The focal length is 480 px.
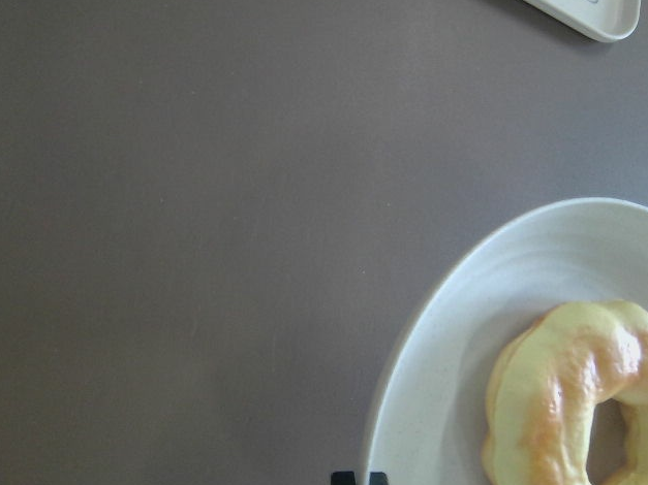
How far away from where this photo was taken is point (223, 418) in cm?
22.7

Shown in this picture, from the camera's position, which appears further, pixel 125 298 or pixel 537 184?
pixel 537 184

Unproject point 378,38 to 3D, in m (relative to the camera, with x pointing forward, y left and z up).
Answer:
(0.286, -0.033, 0.121)

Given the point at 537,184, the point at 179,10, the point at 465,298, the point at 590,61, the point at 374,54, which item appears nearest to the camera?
the point at 465,298

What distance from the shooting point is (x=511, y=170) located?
0.306 m

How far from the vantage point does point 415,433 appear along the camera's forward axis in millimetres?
166

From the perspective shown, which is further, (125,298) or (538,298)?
(125,298)

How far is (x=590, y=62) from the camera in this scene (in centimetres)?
34.2

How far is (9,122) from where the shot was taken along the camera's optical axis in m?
0.215

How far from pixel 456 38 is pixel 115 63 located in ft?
0.666

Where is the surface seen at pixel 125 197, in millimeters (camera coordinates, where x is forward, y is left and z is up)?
(226, 93, 21)

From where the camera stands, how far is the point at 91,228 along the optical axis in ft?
0.720

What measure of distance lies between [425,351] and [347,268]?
9.6 centimetres

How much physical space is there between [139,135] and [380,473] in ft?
0.599

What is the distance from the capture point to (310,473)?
0.237 meters

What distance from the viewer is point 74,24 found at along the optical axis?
0.754 ft

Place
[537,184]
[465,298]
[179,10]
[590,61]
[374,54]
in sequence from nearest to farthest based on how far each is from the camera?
[465,298], [179,10], [374,54], [537,184], [590,61]

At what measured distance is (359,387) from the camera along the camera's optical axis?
0.251 m

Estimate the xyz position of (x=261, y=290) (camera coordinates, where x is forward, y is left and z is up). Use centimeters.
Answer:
(24.1, 3.1, -2.4)

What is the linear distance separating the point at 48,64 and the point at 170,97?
0.182 ft

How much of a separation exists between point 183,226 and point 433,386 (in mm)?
137

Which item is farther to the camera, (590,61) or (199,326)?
(590,61)

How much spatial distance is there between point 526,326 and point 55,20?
0.251 metres
